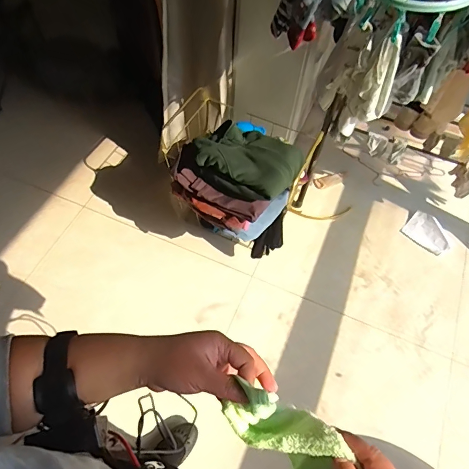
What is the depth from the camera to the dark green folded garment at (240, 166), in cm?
118.7
